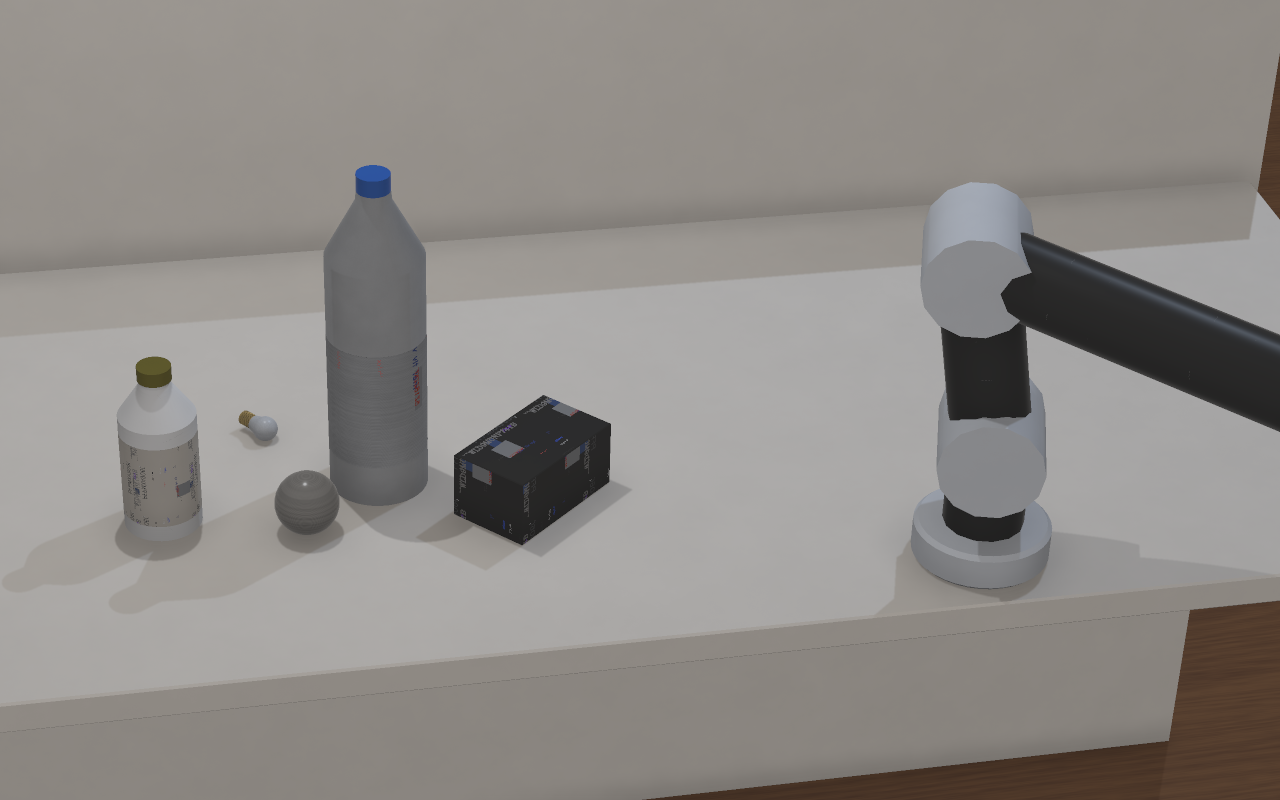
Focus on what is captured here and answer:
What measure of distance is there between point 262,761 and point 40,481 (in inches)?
31.03

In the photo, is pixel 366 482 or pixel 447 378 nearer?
pixel 366 482

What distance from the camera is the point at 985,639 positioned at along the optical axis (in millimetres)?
3473

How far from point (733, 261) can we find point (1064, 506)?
51.6 cm

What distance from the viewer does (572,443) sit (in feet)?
8.552

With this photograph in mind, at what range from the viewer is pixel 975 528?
254.3cm

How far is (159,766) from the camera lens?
3323mm

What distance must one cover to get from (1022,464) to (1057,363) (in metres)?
0.403

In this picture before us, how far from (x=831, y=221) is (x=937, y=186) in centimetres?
12.3

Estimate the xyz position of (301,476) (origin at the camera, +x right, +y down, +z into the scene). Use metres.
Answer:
(-0.294, 0.066, 2.563)

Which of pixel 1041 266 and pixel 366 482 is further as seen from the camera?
pixel 366 482

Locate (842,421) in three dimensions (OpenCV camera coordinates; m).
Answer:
(0.190, 0.020, 2.769)

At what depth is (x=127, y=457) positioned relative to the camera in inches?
99.86

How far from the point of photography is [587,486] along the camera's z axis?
8.663ft

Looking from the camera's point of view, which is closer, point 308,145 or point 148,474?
point 148,474

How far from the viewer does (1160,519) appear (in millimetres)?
2648

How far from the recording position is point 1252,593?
2.586 metres
